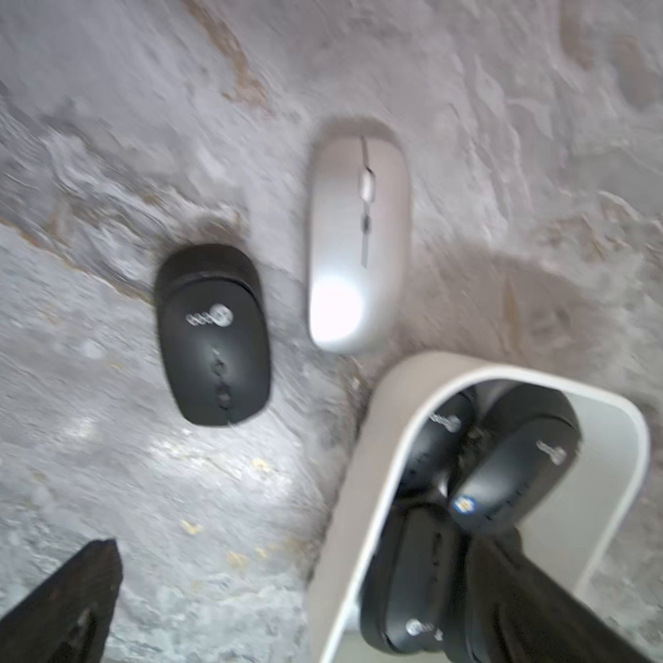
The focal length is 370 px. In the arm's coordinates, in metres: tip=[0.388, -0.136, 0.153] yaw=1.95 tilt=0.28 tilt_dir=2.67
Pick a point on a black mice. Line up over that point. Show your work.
Black mice: pixel (209, 293)
Going straight down, the gripper lands at: (249, 377)
Offset right in the picture: about -0.018 m
Offset up in the picture: about 0.045 m
Picture right, in the arm's axes = (cos(yaw), sin(yaw)) = (cos(1.95), sin(1.95)) = (-0.370, 0.929)
Picture up, in the arm's axes = (-sin(yaw), cos(yaw)) = (-0.929, -0.370)
Move = offset right * picture right + offset up * picture up = -0.018 * (-0.370, 0.929) + 0.045 * (-0.929, -0.370) = (-0.035, -0.033) m
Target = tip + move = (0.388, -0.136) + (-0.035, -0.033) = (0.353, -0.169) m
Distance to move = sqrt((-0.035)^2 + (-0.033)^2) = 0.048 m
Lined up before moving (within 0.02 m)? 0.048 >= 0.02, so no
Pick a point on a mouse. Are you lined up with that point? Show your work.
Mouse: pixel (360, 175)
Going straight down, the gripper lands at: (249, 377)
Offset right in the picture: about 0.061 m
Offset up in the picture: about 0.096 m
Picture right, in the arm's axes = (cos(yaw), sin(yaw)) = (cos(1.95), sin(1.95)) = (-0.370, 0.929)
Picture up, in the arm's axes = (-sin(yaw), cos(yaw)) = (-0.929, -0.370)
Move = offset right * picture right + offset up * picture up = 0.061 * (-0.370, 0.929) + 0.096 * (-0.929, -0.370) = (-0.112, 0.021) m
Target = tip + move = (0.388, -0.136) + (-0.112, 0.021) = (0.276, -0.115) m
Distance to move = sqrt((-0.112)^2 + 0.021^2) = 0.114 m
Lined up (within 0.02 m)? 0.114 >= 0.02, so no
